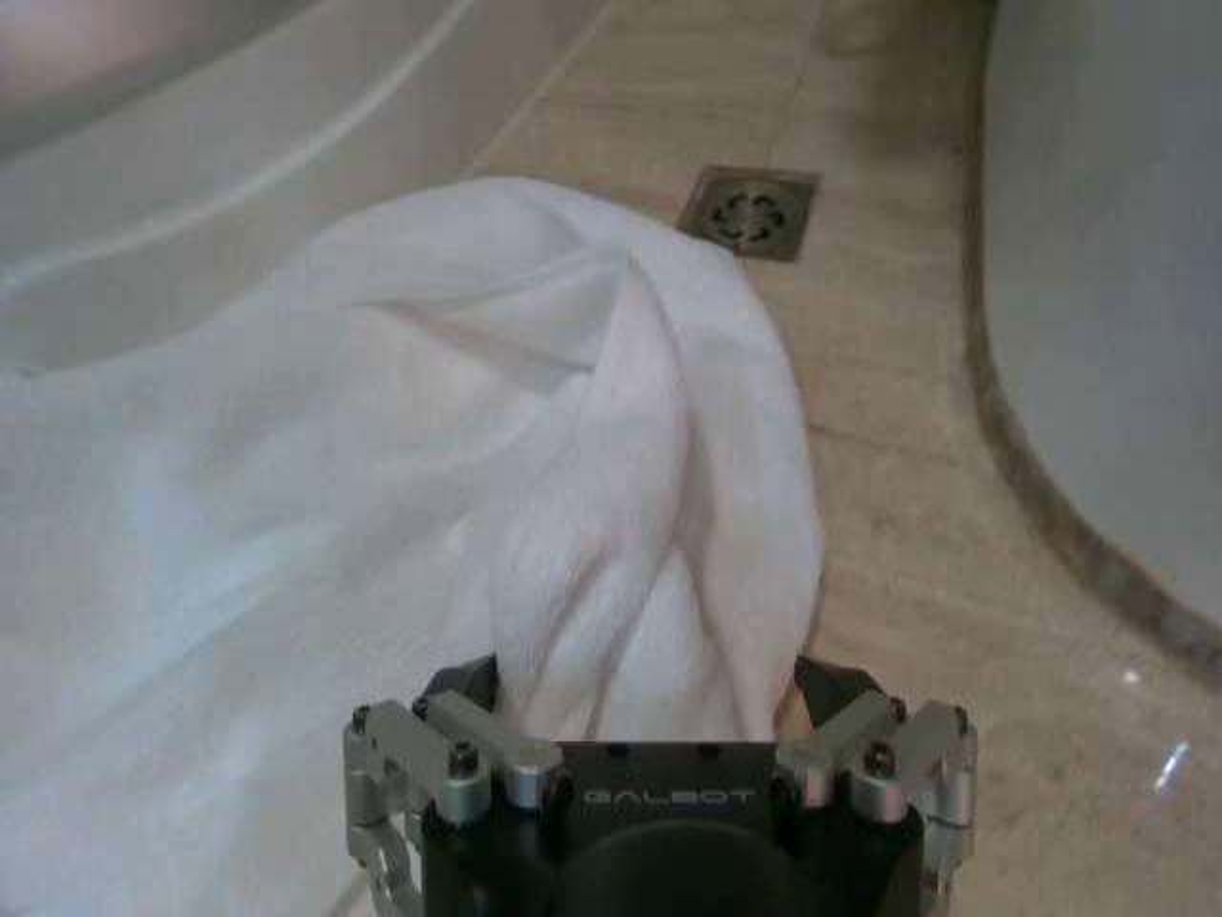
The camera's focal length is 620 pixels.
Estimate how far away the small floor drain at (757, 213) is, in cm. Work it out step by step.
Physical span ≈ 10.0 cm
Opposite edges: (685, 206), (807, 218)
Apparent span = √((807 − 685)² + (218 − 206)²) = 123 px
Depth = focal length × physical span / apparent span = 620 × 10.0 / 123 = 50.4 cm
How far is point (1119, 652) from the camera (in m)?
0.283
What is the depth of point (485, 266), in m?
0.399
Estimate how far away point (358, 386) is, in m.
0.340
